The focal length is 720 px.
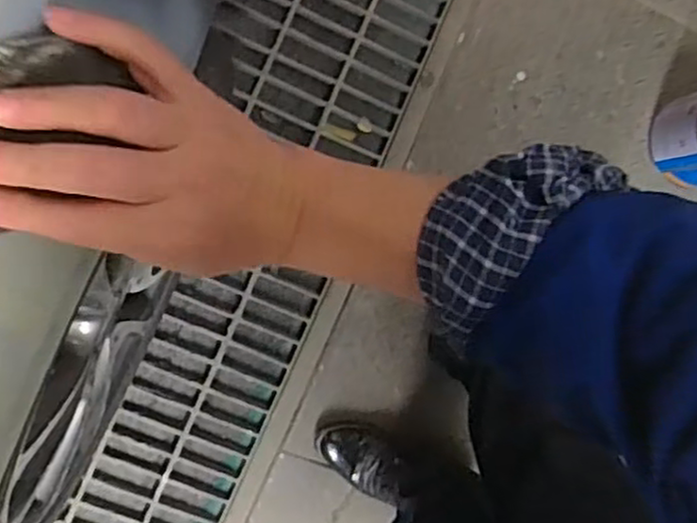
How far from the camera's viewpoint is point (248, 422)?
111.7 centimetres

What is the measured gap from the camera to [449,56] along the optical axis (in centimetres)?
111.6

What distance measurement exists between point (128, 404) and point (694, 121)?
36.70 inches

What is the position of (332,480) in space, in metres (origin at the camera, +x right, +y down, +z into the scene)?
(-0.023, 0.344, 1.134)

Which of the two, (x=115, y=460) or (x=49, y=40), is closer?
(x=49, y=40)

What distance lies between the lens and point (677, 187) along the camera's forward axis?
42.01 inches

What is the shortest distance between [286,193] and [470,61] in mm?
858

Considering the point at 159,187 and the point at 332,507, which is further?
the point at 332,507

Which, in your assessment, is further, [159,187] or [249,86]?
[249,86]

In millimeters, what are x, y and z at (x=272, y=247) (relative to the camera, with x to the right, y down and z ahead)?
(-35, -7, 340)

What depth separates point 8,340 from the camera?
0.354 meters

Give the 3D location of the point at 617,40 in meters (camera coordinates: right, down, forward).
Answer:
(0.425, -0.348, 1.123)

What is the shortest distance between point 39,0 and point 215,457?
3.026 ft

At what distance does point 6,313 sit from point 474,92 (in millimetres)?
902

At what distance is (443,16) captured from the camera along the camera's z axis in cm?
112.3

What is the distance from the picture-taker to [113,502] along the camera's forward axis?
111.0cm

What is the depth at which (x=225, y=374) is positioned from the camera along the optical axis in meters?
1.110

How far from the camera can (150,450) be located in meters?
1.112

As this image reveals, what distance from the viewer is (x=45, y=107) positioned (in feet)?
0.927

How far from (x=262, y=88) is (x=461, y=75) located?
308 mm

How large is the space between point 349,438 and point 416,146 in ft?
1.519
